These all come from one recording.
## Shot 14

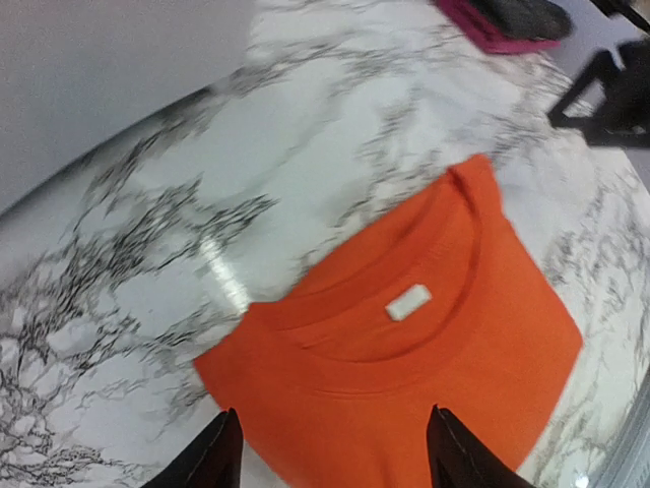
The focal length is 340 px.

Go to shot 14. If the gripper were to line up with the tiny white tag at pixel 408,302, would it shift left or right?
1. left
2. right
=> 2
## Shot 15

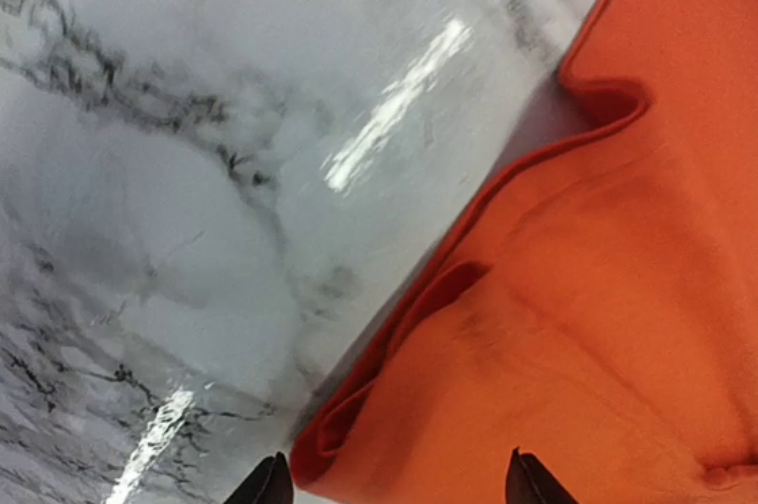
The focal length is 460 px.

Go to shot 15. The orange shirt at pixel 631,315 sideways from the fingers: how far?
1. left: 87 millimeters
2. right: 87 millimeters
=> 2
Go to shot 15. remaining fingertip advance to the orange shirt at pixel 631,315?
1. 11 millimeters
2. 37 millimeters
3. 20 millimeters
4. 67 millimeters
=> 4
